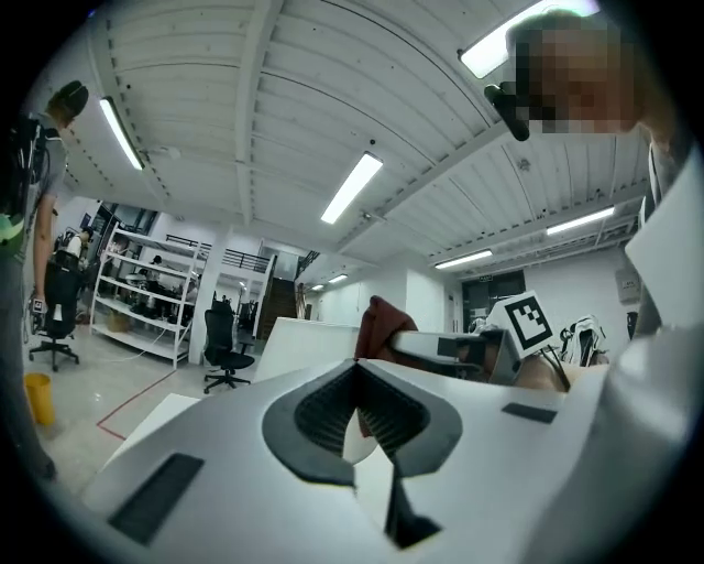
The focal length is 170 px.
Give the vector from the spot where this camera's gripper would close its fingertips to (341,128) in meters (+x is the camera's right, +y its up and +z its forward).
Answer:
(-0.116, 1.543, 1.200)

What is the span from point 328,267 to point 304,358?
491.1 centimetres

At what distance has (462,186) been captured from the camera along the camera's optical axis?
1.76 m

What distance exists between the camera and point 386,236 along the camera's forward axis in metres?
3.20

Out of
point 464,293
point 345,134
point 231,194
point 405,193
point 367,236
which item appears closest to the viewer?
point 345,134

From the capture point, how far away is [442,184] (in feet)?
5.96

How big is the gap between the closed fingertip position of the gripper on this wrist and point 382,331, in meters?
0.08

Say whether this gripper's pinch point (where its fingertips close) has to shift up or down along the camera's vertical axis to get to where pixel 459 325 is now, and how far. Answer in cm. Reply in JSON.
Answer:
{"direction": "down", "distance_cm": 124.6}

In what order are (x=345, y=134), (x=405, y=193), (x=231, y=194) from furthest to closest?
(x=231, y=194)
(x=405, y=193)
(x=345, y=134)

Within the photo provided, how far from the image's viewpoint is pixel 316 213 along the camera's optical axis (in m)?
2.74

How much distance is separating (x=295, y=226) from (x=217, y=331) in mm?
2330

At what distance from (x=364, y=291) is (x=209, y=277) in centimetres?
354.8

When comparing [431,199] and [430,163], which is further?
[431,199]

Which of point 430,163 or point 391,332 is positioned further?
point 430,163

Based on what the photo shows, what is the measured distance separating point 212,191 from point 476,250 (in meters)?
4.94

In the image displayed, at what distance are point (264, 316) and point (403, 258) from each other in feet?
13.26

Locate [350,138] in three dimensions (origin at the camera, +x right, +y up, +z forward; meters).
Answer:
(-0.022, 1.449, 1.413)

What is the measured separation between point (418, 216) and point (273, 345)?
2807 mm

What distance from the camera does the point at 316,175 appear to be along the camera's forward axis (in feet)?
6.39

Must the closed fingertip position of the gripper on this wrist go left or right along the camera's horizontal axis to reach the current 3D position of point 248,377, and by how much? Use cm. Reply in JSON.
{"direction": "left", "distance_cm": 163.2}

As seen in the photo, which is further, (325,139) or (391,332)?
(325,139)

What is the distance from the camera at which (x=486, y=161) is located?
4.339 ft

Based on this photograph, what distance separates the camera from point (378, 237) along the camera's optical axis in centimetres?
326.8

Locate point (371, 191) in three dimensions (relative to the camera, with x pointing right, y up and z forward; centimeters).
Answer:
(26.0, 121.2, 213.4)

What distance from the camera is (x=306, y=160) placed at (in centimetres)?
171.2

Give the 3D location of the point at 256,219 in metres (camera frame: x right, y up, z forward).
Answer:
(-1.915, 1.183, 2.962)

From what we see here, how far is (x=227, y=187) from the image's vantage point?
6.912 feet
